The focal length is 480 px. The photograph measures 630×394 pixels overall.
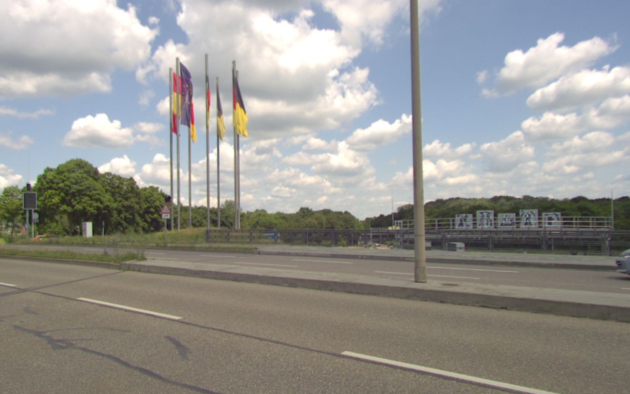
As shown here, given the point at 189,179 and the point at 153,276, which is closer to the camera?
the point at 153,276

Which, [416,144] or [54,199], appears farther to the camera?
[54,199]

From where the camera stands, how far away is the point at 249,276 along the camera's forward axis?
10764mm

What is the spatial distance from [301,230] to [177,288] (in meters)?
21.0

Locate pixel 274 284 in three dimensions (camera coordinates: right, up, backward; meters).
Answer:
(-0.87, -1.81, -10.14)

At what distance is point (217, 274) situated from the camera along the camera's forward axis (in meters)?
11.4

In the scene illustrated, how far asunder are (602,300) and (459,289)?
190 cm

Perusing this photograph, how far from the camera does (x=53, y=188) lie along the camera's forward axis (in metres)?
66.1

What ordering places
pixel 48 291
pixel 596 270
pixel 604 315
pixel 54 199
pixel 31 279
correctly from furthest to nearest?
pixel 54 199 > pixel 596 270 > pixel 31 279 > pixel 48 291 > pixel 604 315

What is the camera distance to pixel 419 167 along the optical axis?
370 inches

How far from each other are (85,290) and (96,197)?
6553cm

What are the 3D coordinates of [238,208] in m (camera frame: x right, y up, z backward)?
(-9.11, -1.31, -56.61)

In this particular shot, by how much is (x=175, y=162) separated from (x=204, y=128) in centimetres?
478

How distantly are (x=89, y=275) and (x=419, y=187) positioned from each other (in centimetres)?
869

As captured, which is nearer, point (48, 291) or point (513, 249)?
point (48, 291)

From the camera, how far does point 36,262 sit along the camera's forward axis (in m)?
16.9

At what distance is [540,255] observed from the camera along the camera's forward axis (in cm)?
2149

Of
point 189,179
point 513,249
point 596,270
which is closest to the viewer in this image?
point 596,270

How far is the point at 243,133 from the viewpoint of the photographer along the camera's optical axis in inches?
2224

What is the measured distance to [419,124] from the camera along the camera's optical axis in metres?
9.43

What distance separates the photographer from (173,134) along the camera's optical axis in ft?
179

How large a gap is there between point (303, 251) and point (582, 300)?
19871 millimetres

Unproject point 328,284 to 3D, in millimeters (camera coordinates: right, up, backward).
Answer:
(245, -1681, -9554)
